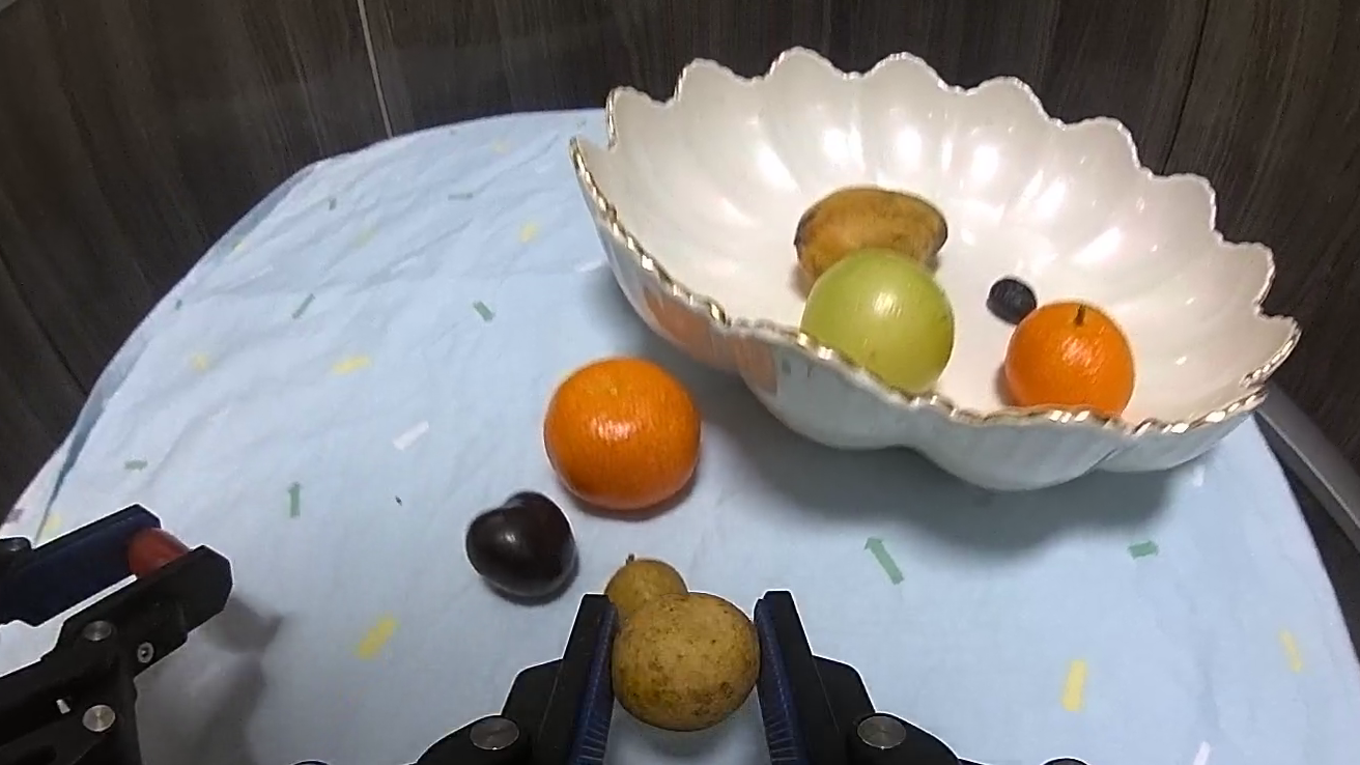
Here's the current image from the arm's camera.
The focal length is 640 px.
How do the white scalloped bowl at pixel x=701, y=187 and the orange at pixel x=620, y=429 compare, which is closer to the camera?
the orange
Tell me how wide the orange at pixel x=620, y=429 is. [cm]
approximately 4.4 centimetres
